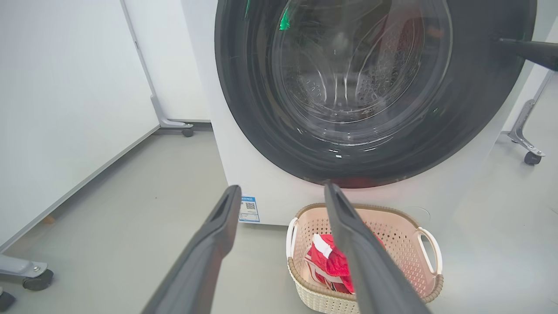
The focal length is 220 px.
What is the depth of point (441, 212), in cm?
47.7
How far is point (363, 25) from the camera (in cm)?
34.6
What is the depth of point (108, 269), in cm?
52.2
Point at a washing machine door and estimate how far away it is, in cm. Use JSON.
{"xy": [244, 96], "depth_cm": 37.6}
